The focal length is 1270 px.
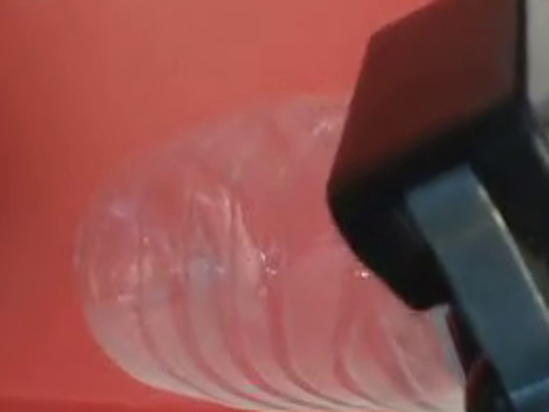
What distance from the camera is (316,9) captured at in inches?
16.25

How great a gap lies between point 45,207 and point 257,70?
7.8 cm

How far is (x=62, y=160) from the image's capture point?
0.386m

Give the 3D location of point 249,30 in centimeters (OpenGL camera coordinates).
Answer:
(-0.7, 5.3, -40.3)

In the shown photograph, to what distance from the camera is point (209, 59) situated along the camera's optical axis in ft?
1.310

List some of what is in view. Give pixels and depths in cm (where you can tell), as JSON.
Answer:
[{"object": "bottle", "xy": [261, 314]}, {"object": "tray", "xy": [72, 22], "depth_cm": 37.6}]

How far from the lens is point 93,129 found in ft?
1.271

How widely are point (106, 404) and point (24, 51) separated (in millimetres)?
115

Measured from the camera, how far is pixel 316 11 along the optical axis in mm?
413

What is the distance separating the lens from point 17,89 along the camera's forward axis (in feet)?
1.226

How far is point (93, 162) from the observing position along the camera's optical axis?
391 millimetres

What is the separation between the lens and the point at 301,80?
1.367ft

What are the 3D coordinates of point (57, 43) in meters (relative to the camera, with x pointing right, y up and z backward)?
(-0.059, 0.045, -0.375)
